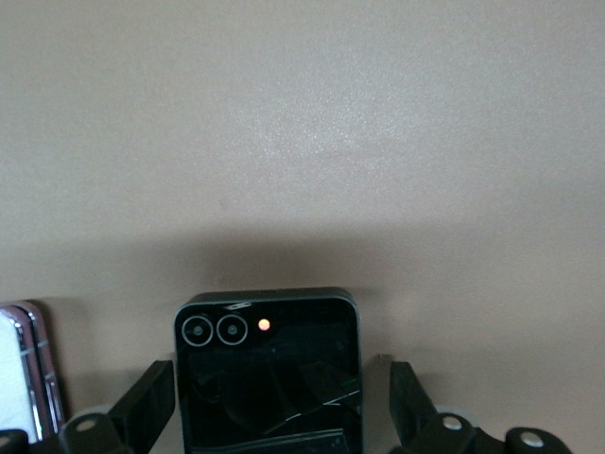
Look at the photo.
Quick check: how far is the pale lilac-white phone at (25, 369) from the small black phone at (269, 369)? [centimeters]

9.3 cm

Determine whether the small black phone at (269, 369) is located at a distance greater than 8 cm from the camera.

Yes

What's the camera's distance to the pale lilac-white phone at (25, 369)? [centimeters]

13.7 cm

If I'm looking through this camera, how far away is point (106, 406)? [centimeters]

15.0 cm

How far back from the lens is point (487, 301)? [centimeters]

15.0 cm

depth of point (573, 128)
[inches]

5.7 in

